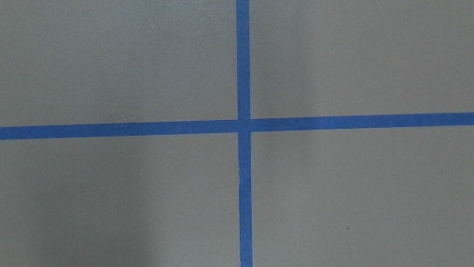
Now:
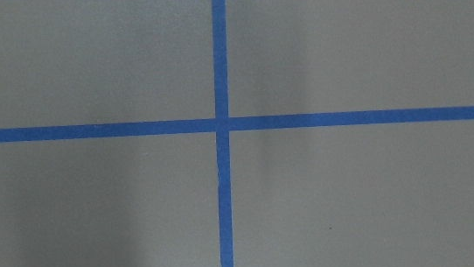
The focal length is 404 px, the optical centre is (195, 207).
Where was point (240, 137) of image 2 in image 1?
[262, 137]
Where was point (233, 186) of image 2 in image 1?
[254, 186]
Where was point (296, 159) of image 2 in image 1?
[316, 160]
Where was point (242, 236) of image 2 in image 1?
[261, 234]
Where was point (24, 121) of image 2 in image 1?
[54, 119]
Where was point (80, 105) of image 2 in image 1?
[108, 104]
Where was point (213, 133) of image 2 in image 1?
[236, 134]
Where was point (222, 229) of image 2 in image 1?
[242, 227]
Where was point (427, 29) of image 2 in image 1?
[444, 36]
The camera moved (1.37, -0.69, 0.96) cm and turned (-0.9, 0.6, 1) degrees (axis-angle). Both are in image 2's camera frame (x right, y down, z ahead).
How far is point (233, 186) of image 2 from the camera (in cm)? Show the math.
Same point in image 1: (254, 186)
Lens distortion: small
With the camera's turn undone = (254, 186) rotated by (0.9, -0.6, -1) degrees = (249, 179)
Shift in x = 249 − 233 = 16 px
Pixels from centre = 249 − 195 = 54 px
Depth = (focal length × move right − pixels from centre × move ahead) / shift = (404 × 1.37 − 54 × 0.96) / 16 = (553.48 − 51.84) / 16 = 501.64 / 16 = 31.4 cm
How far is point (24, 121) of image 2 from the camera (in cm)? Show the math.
Same point in image 1: (54, 119)
Lens distortion: small
With the camera's turn undone = (54, 119) rotated by (0.9, -0.6, -1) degrees = (47, 115)
Shift in x = 47 − 24 = 23 px
Pixels from centre = 47 − 195 = -148 px
Depth = (focal length × move right − pixels from centre × move ahead) / shift = (404 × 1.37 − (-148) × 0.96) / 23 = (553.48 − (-142.08)) / 23 = 695.56 / 23 = 30.2 cm
